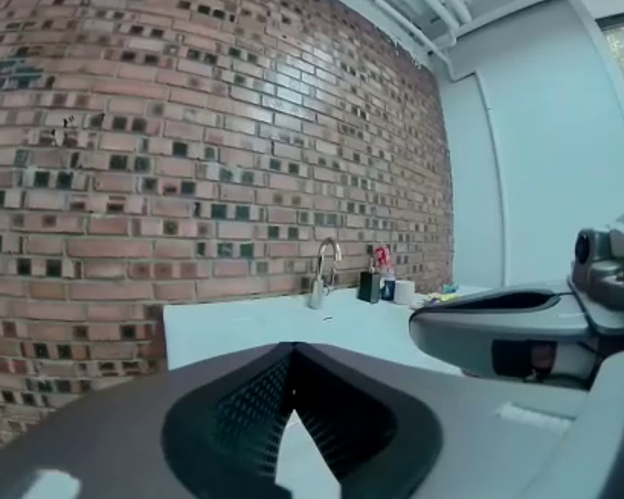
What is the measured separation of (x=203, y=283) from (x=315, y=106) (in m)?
0.819

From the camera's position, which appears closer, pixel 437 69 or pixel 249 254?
pixel 249 254

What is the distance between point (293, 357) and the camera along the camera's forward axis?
0.099 metres

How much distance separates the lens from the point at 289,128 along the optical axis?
0.795m

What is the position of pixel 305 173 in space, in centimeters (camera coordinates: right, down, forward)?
(-2.1, -29.3, 84.9)

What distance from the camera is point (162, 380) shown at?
62mm

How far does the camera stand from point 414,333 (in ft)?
0.468

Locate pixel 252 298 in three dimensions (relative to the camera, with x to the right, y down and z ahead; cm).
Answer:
(-19.8, 16.7, 75.1)

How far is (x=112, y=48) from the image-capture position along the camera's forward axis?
1.311 feet

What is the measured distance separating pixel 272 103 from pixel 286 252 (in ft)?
1.856

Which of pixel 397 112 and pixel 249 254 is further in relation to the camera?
pixel 397 112

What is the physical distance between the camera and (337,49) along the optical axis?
0.935m

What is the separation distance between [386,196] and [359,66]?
0.737 m

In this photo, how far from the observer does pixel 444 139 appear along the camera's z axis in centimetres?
162.0

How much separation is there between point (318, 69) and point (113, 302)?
1.196 m

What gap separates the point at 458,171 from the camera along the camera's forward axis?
1611 millimetres

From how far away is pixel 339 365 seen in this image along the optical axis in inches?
3.18

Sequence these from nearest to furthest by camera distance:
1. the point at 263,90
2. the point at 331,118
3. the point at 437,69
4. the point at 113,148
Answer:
the point at 113,148, the point at 263,90, the point at 331,118, the point at 437,69

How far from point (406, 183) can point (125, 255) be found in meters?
1.351

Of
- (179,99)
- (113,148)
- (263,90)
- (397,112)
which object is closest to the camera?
(113,148)

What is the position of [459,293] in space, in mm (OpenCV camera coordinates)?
(832, 259, 1193)

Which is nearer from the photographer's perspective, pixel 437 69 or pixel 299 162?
pixel 299 162

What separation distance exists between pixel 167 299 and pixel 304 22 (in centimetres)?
133.9
